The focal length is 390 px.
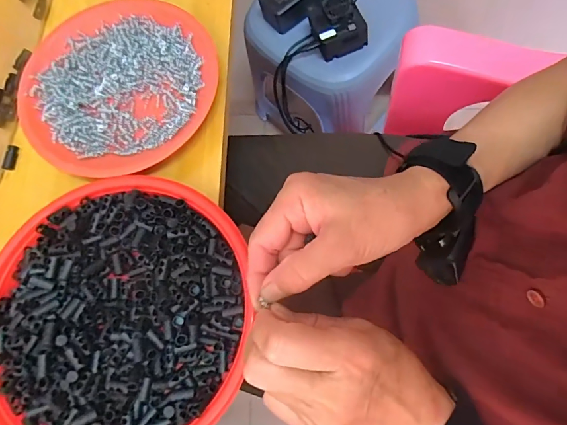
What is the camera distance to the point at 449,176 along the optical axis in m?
0.24

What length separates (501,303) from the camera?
0.878ft

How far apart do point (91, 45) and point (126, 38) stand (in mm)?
37

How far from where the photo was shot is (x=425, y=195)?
0.765 feet

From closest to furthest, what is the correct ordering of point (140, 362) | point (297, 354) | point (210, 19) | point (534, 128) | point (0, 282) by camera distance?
point (297, 354), point (534, 128), point (140, 362), point (0, 282), point (210, 19)

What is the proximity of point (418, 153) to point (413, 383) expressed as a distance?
0.480 ft

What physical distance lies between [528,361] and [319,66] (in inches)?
21.22

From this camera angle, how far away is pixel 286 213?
24.2 centimetres

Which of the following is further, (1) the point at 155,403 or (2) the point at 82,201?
(2) the point at 82,201

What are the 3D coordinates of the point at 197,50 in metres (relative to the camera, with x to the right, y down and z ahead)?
(-0.084, -0.166, 0.416)

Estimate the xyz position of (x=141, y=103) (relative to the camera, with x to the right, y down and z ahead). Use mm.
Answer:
(-142, -114, 433)

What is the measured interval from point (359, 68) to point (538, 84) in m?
0.38

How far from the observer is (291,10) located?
64.3cm

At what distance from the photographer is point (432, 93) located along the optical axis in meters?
0.43

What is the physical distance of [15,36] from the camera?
1.597ft

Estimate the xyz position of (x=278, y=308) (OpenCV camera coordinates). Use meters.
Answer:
(-0.001, 0.058, 0.242)

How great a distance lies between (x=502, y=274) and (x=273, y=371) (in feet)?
0.60

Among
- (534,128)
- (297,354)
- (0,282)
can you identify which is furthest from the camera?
(0,282)

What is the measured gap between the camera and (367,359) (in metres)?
0.21

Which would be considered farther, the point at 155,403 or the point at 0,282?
the point at 0,282

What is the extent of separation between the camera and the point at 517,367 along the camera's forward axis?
0.776ft

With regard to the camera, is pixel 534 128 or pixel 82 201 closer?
pixel 534 128

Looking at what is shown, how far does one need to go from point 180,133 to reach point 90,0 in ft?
0.73
